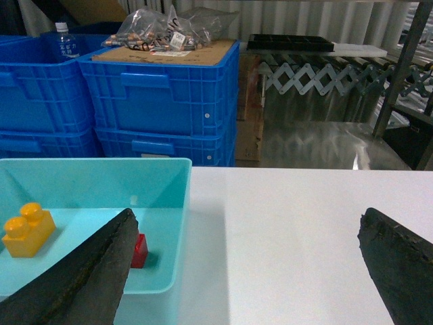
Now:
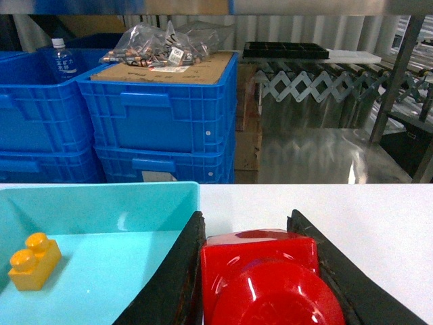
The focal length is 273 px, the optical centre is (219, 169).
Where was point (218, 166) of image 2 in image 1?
[217, 150]
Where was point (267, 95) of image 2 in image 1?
[270, 88]
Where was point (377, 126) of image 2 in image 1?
[381, 119]
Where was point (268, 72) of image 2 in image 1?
[272, 64]
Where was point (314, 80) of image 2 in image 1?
[318, 72]
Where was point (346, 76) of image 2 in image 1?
[351, 69]
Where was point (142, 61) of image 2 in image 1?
[144, 46]
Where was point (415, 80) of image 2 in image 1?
[421, 74]
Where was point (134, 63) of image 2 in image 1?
[136, 47]
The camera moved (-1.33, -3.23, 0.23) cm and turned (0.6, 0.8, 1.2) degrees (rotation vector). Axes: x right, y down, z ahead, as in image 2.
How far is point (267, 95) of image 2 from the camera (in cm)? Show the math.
Match in image 1: (270, 88)
Lens distortion: small
With the camera's turn undone = (270, 88) rotated by (-0.6, -0.8, -1.2) degrees = (264, 90)
Parallax in y = 90 - 95 = -5 px, too small to triangulate
Depth ≈ 200.6 cm
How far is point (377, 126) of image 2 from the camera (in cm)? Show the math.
Match in image 1: (381, 119)
Lens distortion: small
With the camera's turn undone = (381, 119) rotated by (-0.6, -0.8, -1.2) degrees = (375, 119)
Parallax in y = 119 - 126 = -7 px, too small to triangulate
Depth ≈ 127.8 cm
